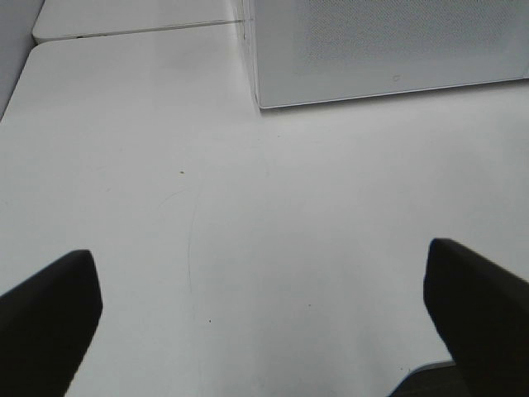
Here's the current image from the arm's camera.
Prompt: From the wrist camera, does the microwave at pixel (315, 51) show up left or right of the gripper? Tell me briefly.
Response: Right, judging by the image.

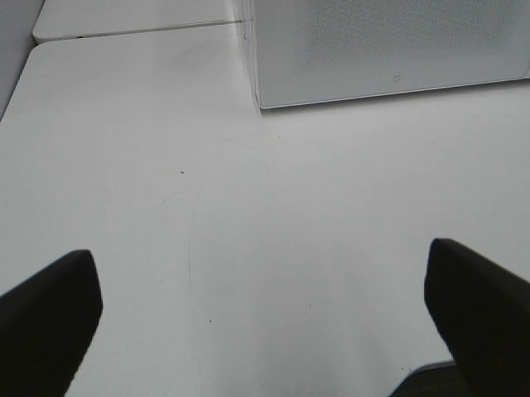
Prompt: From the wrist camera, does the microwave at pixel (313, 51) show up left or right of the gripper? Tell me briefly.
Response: Right, judging by the image.

